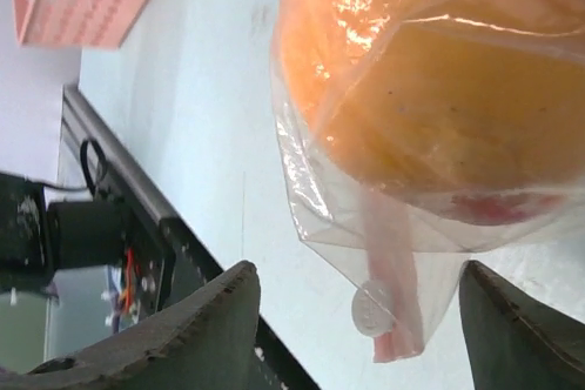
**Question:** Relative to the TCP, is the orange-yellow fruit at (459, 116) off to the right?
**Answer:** Yes.

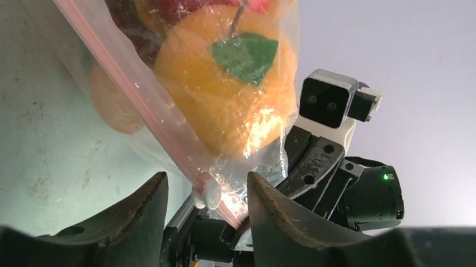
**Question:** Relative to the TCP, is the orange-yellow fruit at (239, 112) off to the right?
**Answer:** Yes.

